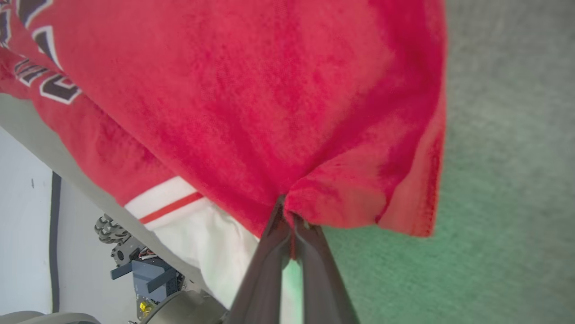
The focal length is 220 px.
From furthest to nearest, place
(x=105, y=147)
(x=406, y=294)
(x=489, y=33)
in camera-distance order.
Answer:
(x=105, y=147) > (x=406, y=294) > (x=489, y=33)

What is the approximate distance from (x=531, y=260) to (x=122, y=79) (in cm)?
19.8

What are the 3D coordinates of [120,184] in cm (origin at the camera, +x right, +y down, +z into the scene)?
(-9.2, 0.4, 12.0)

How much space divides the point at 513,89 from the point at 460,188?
0.038 m

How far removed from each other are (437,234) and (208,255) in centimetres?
10.7

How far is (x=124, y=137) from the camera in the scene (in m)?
0.122

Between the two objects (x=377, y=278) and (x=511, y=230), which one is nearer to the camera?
(x=511, y=230)

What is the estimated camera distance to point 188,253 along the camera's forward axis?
0.398 ft

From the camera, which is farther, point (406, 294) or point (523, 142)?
point (406, 294)

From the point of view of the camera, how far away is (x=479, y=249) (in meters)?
0.086

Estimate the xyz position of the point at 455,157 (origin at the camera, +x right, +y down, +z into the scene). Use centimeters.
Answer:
(6.4, -0.8, 8.4)

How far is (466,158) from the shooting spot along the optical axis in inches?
3.24

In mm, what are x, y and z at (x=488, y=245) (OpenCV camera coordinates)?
(80, 27, 85)

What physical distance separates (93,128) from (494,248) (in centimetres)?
20.6

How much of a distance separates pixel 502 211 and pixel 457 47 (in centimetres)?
6.3

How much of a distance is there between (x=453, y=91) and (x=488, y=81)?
0.037 ft

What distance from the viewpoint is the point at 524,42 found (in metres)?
0.070

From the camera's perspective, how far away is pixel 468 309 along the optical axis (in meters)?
0.093

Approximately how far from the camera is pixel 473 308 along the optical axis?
9.2cm

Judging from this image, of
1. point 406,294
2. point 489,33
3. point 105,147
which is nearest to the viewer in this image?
point 489,33

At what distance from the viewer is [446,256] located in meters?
0.092

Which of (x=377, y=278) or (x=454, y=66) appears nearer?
(x=454, y=66)

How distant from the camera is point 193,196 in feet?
0.380
